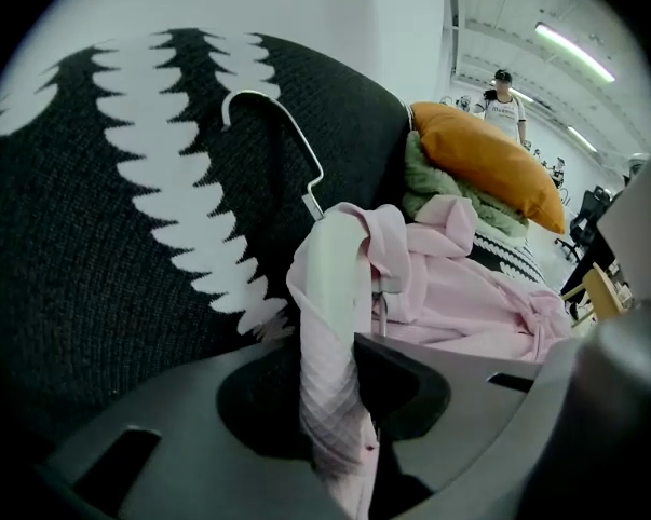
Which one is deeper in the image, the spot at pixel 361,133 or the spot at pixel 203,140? The spot at pixel 361,133
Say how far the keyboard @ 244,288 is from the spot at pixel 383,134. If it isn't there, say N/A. N/A
